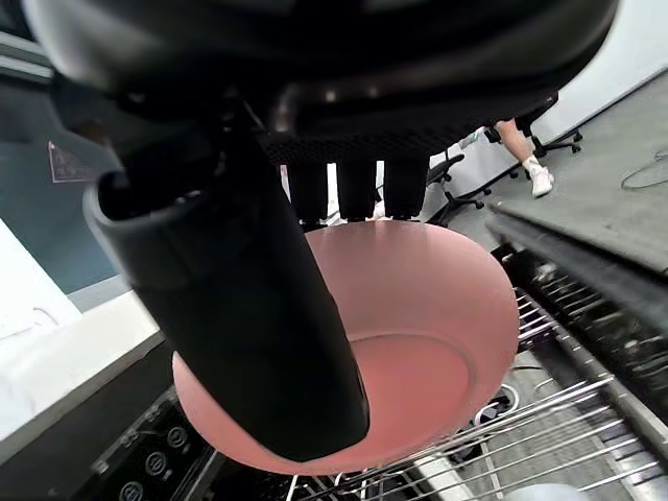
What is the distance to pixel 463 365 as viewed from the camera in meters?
0.122

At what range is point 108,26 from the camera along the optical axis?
0.125ft

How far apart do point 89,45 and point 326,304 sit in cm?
5.5

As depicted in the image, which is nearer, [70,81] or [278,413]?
[70,81]

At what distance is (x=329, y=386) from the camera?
0.229 ft

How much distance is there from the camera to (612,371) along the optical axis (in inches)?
10.01

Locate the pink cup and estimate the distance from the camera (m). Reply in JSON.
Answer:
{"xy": [419, 313], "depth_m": 0.106}

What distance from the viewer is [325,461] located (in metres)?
0.136

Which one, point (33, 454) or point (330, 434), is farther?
point (33, 454)

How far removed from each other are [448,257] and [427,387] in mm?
55

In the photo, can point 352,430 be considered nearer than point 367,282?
Yes

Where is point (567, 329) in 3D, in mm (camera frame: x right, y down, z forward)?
(223, 72, 307)

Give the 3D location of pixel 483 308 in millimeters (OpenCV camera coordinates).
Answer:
(53, 20, 116)

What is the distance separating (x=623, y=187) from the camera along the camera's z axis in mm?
1340

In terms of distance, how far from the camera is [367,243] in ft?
0.349

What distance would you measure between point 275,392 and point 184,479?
0.265 metres

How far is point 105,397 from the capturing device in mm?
225

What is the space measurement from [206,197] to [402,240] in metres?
0.075
